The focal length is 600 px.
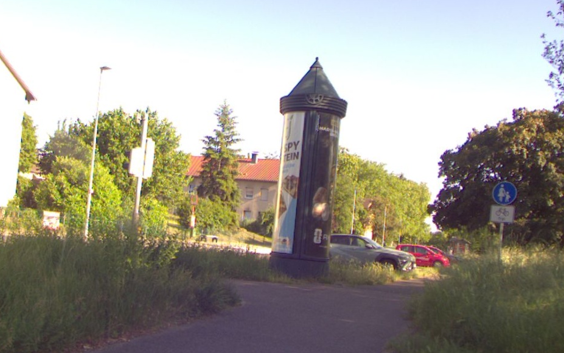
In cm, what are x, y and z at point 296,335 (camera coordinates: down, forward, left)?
(177, 693, -16)

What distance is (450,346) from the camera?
6.26m

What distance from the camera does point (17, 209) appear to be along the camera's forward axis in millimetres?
32145

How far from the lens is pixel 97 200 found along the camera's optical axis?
108 ft

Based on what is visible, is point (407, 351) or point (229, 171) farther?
point (229, 171)

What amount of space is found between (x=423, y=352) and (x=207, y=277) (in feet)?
9.65

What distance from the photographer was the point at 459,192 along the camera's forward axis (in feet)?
152

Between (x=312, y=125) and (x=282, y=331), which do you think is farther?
(x=312, y=125)

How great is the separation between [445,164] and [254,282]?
38.0 m

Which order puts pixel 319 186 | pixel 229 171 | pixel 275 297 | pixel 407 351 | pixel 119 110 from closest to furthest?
1. pixel 407 351
2. pixel 275 297
3. pixel 319 186
4. pixel 119 110
5. pixel 229 171

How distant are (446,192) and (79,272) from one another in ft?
140

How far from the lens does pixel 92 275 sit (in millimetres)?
6232

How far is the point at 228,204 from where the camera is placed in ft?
175

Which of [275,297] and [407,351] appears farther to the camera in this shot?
[275,297]

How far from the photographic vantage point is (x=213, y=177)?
5527 centimetres

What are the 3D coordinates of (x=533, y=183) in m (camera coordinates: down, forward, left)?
(0.59, 43.77, -16.91)

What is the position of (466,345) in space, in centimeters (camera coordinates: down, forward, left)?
(186, 706, -207)

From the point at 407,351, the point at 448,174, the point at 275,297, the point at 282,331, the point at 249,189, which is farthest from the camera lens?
the point at 249,189

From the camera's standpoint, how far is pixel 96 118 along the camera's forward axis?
37644 millimetres

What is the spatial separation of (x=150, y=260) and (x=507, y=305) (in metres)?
4.84

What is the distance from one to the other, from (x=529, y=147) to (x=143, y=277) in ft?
161

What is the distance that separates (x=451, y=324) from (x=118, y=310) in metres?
4.01

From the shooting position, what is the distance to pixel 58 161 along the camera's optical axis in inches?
1320
